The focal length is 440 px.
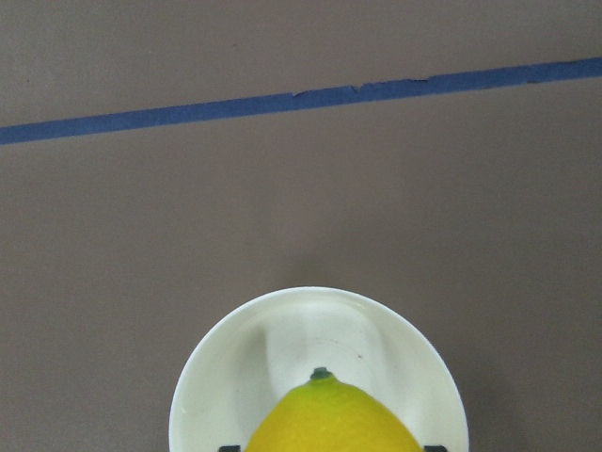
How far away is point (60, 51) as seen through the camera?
238mm

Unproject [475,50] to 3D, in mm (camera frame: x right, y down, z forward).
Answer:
(87, -90, 220)

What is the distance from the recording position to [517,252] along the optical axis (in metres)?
0.213

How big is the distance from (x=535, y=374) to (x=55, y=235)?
254 mm

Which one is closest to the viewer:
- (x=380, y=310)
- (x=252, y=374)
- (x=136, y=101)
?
(x=380, y=310)

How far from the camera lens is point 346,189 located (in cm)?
22.2

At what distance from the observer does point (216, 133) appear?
0.228 m

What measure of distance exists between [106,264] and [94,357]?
4.9 centimetres

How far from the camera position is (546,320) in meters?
0.210

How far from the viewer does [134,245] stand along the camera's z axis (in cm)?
23.0

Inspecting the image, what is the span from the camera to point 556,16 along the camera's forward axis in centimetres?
21.7

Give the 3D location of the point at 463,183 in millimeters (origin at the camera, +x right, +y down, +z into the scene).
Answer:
(80, -23, 217)

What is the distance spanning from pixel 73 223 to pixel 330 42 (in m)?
0.165

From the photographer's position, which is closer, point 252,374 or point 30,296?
point 252,374

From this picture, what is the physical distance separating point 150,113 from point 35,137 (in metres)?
0.065

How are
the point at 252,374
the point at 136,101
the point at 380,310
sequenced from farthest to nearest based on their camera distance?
the point at 136,101 → the point at 252,374 → the point at 380,310

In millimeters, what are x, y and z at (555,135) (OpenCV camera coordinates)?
(125, -46, 214)

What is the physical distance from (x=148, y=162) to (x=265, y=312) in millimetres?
102

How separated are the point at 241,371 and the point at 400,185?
0.119 m

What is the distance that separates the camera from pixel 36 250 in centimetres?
23.4

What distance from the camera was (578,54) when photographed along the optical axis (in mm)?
216

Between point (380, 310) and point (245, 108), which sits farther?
point (245, 108)
